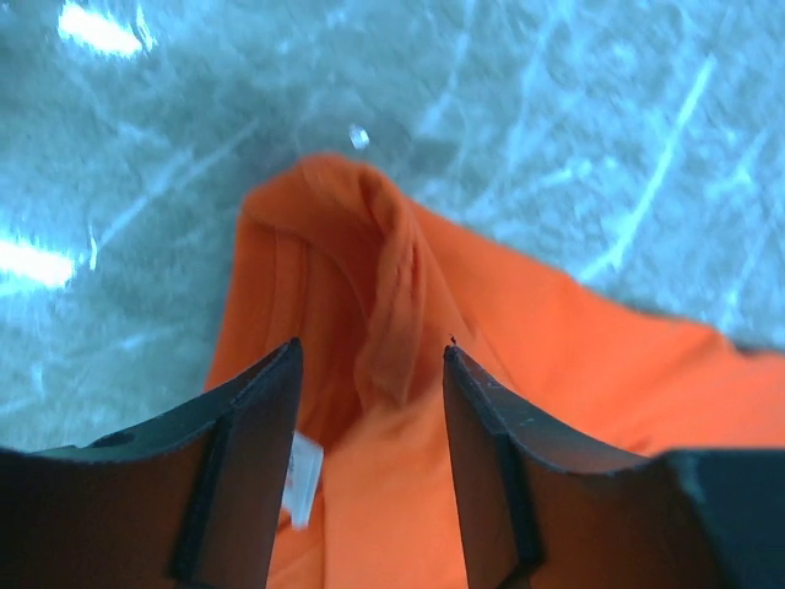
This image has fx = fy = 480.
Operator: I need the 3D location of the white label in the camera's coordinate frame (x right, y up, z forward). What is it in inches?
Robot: (-1.2, -2.3, 7.0)
